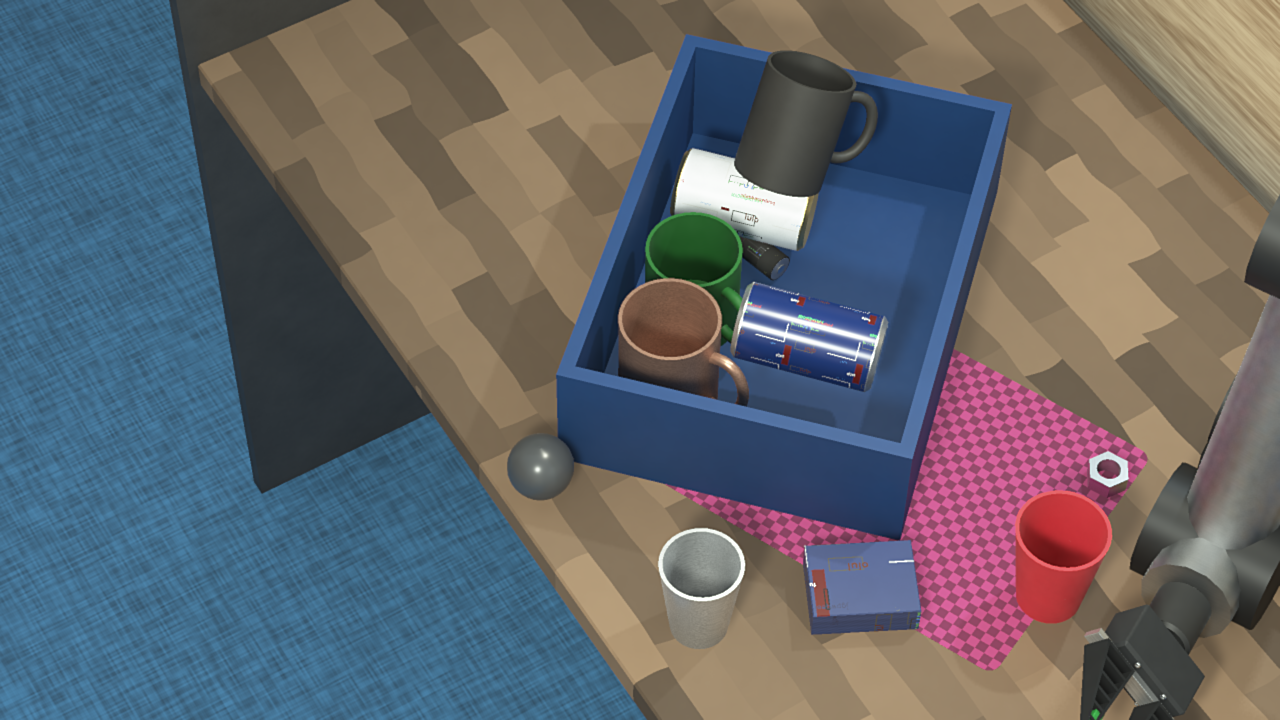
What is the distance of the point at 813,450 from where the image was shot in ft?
7.620

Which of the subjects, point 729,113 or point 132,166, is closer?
point 729,113

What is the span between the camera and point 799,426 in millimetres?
2312

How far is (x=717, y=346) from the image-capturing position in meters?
2.386

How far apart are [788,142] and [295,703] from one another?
39.69 inches

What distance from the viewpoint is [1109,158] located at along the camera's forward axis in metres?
2.647

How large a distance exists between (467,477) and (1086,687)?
123.6 centimetres

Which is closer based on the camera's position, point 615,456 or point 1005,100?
point 615,456

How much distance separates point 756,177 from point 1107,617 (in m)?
0.482

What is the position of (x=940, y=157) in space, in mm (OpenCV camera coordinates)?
(273, -184, 2587)

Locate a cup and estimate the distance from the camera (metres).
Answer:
(700,585), 2.335 metres

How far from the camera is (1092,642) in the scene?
2210 mm

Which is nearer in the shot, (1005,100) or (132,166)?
(1005,100)

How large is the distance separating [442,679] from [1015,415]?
90.9 cm

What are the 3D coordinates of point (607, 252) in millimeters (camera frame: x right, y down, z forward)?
(-28, -91, 2419)

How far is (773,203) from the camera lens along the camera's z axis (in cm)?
249.6

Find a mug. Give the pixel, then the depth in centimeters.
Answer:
[799, 124], 243.4 centimeters

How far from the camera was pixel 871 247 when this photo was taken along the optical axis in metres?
2.576

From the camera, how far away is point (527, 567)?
10.563ft
